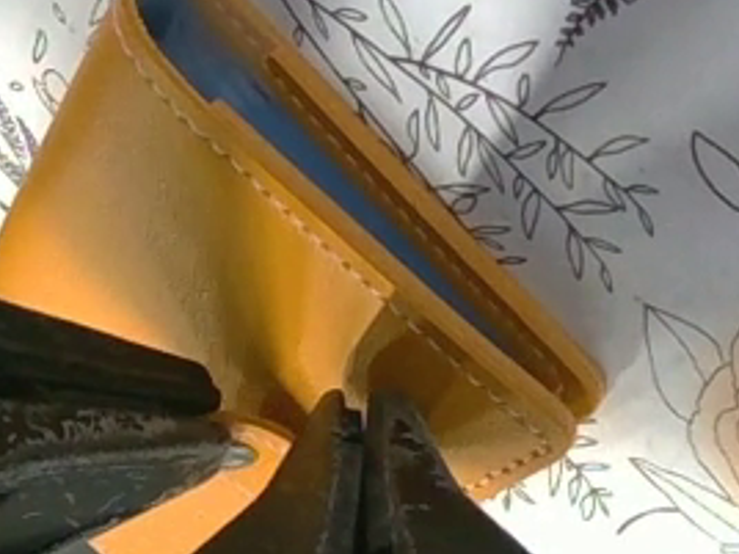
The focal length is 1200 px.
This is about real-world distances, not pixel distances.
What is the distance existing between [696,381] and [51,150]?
3.52 inches

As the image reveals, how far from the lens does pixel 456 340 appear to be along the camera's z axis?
0.448ft

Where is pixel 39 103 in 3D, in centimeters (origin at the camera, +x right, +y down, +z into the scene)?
(-5.0, -2.6, 18.0)

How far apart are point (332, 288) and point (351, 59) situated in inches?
1.05

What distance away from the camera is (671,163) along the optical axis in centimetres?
12.0

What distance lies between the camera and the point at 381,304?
139 mm

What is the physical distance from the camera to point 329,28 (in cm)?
13.7

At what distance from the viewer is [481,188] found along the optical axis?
0.137 m

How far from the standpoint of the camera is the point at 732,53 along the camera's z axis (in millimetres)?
110

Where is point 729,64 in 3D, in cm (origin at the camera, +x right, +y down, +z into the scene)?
(3.3, -2.0, 11.0)

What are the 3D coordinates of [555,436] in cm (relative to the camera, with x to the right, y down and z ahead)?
(2.2, 1.9, 13.9)

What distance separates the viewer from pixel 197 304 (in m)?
0.155

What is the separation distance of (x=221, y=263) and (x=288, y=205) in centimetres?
1.6

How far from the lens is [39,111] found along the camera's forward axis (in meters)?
0.182

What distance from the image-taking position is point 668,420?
0.141 meters
